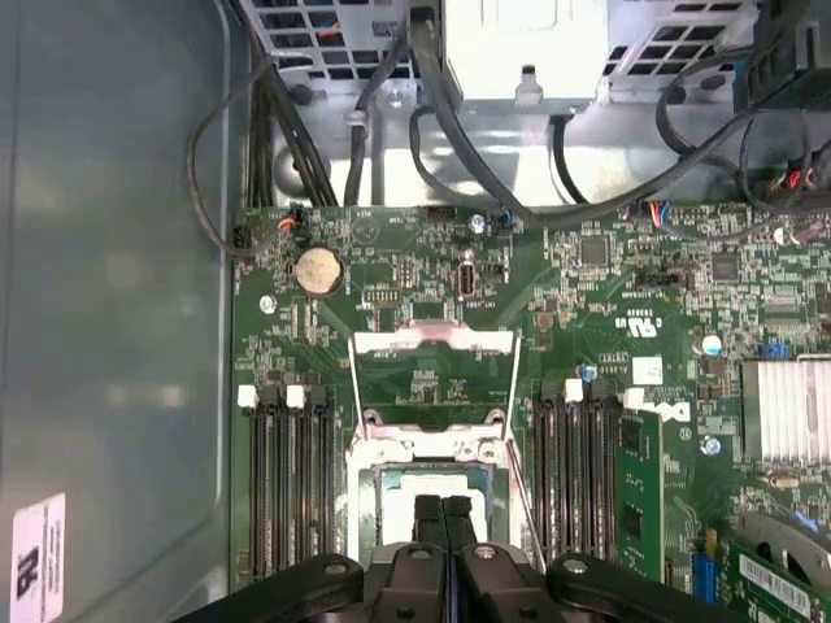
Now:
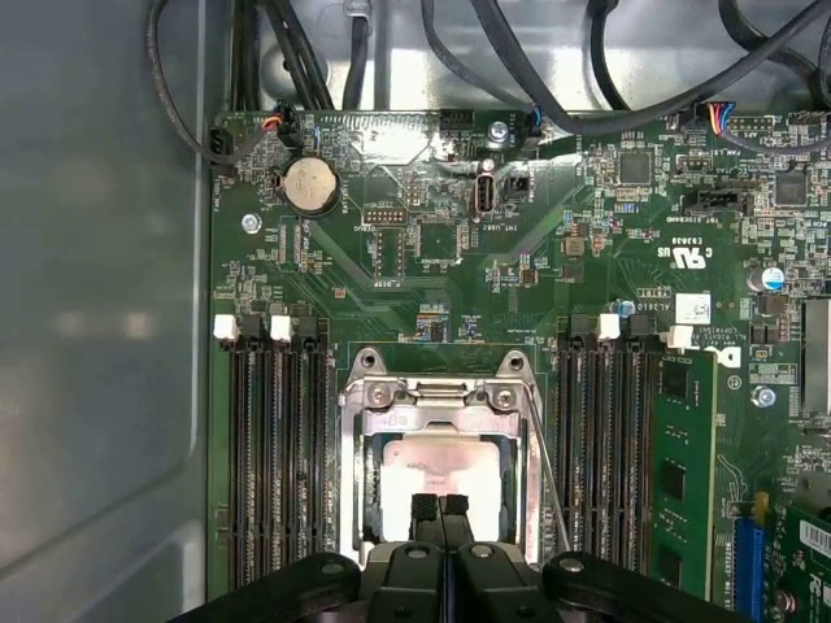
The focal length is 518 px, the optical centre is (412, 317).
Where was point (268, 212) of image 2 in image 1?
[281, 294]
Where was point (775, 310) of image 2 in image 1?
[717, 371]
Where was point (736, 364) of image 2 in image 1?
[686, 417]
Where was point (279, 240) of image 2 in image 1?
[292, 318]
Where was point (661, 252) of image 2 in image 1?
[618, 323]
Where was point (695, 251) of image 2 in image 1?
[647, 321]
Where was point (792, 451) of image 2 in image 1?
[738, 492]
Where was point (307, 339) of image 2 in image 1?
[317, 406]
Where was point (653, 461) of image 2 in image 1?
[617, 504]
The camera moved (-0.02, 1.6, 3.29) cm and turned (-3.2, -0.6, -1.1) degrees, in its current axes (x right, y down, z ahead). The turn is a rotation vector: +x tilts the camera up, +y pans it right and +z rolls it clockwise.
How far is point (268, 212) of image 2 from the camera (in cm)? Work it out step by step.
In image 1: (281, 294)
Lens distortion: small
Corrected for the turn = (281, 294) rotated by (3.2, 0.6, 1.1) degrees = (287, 263)
Parallax in y = 263 − 212 = 51 px
Pixels from centre = 263 − 317 = -54 px
Depth = (focal length × move down − pixels from centre × move ahead) / parallax = (518 × 1.6 − (-54) × 3.29) / 51 = (828.8 − (-177.66)) / 51 = 1006.46 / 51 = 19.7 cm
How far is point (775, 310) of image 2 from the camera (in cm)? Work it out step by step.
In image 1: (717, 371)
Lens distortion: small
Corrected for the turn = (717, 371) rotated by (3.2, 0.6, 1.1) degrees = (722, 348)
Parallax in x = 722 − 775 = -53 px
Pixels from centre = 722 − 412 = 310 px
Depth = (focal length × move right − pixels from centre × move ahead) / parallax = (518 × (-0.02) − 310 × 3.29) / (-53) = (-10.36 − 1019.9) / (-53) = -1030.26 / (-53) = 19.4 cm
